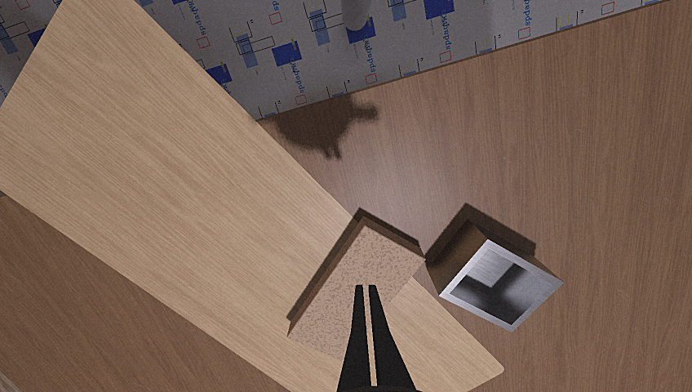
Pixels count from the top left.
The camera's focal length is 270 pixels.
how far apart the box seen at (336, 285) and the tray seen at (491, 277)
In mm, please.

179 mm.

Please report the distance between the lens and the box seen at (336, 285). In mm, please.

286 mm.

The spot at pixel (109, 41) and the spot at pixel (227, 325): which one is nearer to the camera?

The spot at pixel (109, 41).

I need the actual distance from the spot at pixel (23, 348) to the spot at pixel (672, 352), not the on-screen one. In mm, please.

859 mm.

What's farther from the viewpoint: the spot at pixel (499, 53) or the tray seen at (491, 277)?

The tray seen at (491, 277).

